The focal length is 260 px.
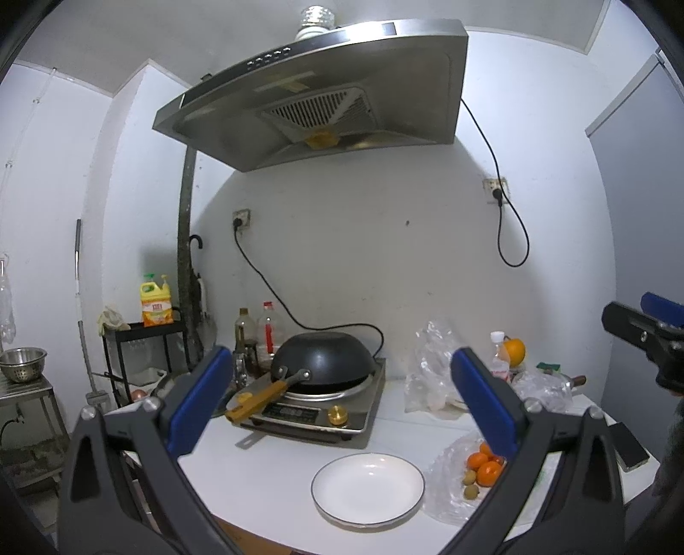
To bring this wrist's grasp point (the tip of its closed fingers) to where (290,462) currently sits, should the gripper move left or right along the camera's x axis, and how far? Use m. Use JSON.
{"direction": "left", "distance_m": 0.096}

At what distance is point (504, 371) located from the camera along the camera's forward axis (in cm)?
44.8

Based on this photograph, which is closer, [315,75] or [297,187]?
[315,75]

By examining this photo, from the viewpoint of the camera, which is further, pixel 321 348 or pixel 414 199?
pixel 414 199

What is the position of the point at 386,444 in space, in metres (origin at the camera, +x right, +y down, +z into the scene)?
(0.100, 0.360, 0.470)

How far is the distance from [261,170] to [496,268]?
99.7 centimetres

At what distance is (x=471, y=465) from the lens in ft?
1.053

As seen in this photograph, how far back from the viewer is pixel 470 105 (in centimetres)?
76.8

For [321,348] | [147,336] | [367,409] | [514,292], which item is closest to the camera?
[367,409]

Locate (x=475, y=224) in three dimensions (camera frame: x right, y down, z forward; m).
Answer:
(0.453, -0.171, 0.783)

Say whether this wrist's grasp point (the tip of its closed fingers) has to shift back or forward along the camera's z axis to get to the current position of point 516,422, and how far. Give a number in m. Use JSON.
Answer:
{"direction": "back", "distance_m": 0.071}

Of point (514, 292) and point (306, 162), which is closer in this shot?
point (514, 292)

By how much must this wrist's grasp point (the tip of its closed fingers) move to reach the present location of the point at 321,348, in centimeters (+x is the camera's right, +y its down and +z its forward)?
(-4.9, 15.5, 54.0)

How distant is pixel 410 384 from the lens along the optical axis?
593 millimetres

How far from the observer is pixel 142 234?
952 millimetres

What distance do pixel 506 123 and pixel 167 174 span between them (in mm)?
1558

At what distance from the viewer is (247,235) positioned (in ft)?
3.416

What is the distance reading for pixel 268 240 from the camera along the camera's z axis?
3.310ft

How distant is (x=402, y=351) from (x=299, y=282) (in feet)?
1.475

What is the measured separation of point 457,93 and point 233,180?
38.51 inches

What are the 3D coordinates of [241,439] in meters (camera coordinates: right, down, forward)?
(-0.224, 0.372, 0.479)

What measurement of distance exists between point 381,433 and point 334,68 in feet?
2.822

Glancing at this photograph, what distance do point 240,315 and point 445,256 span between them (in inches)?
30.61

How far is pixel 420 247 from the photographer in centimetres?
84.0

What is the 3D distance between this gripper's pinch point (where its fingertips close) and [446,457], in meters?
0.381

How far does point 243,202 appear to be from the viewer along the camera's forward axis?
3.461 feet

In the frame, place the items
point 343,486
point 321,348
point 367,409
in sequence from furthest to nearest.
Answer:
1. point 321,348
2. point 367,409
3. point 343,486
